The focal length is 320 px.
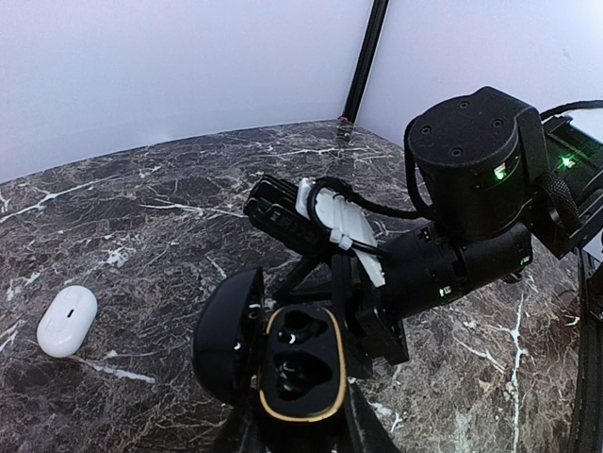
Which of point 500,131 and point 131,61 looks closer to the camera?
point 500,131

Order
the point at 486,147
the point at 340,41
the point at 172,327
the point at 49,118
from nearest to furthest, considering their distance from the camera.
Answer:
the point at 486,147 → the point at 172,327 → the point at 49,118 → the point at 340,41

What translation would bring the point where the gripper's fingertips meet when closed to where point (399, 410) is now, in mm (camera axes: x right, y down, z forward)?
(82, 90, 128)

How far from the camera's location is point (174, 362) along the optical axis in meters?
0.219

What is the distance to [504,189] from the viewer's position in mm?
131

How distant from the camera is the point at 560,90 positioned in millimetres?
507

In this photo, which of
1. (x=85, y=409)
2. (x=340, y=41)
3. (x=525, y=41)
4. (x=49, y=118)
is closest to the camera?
(x=85, y=409)

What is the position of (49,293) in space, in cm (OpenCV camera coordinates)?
(-22.2, 6.0, 23.1)

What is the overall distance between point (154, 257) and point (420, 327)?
276 millimetres

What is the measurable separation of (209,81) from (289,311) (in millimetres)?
574

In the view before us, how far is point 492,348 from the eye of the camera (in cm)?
28.6

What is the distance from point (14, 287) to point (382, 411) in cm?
34.4

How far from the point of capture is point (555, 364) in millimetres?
273

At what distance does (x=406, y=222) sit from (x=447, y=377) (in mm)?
258

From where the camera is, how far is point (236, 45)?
550 mm

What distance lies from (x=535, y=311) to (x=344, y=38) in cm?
75.0

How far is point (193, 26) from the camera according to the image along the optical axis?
18.39 inches

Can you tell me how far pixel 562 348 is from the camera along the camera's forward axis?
0.969 ft

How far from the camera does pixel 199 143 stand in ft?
1.780

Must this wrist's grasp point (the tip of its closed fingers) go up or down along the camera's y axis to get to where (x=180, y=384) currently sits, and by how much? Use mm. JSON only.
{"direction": "down", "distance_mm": 59}

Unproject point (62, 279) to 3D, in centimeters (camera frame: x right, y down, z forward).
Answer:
(-21.7, 4.9, 24.8)

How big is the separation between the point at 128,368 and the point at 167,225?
0.594 feet

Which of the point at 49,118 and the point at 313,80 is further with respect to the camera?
the point at 313,80

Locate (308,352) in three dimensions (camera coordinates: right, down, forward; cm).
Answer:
(0.4, 3.3, 8.3)

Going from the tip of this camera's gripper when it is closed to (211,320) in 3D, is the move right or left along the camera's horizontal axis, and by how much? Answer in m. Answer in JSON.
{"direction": "left", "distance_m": 0.024}

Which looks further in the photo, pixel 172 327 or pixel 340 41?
pixel 340 41

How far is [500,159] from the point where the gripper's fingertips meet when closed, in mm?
124
